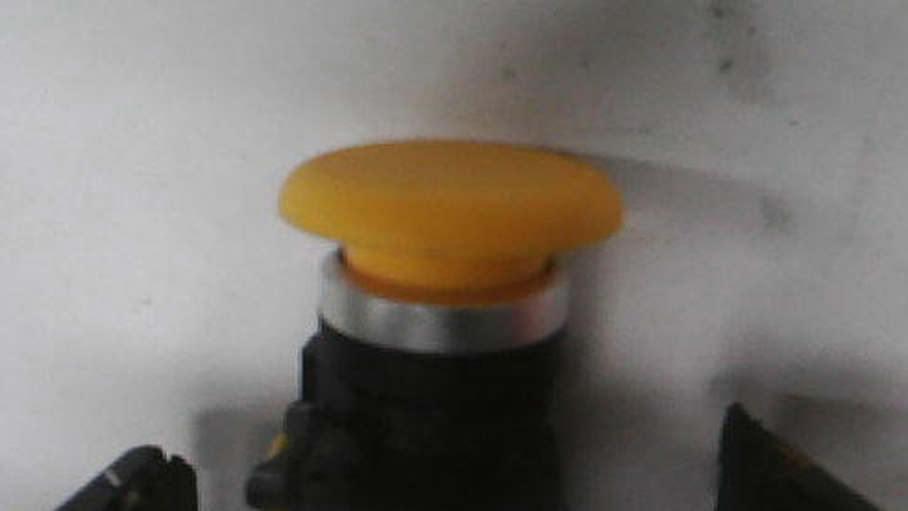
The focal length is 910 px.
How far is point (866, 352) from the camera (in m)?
0.12
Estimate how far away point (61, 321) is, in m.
0.13
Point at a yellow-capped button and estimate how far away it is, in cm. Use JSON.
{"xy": [435, 217], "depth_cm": 9.1}
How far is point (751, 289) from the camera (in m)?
0.12
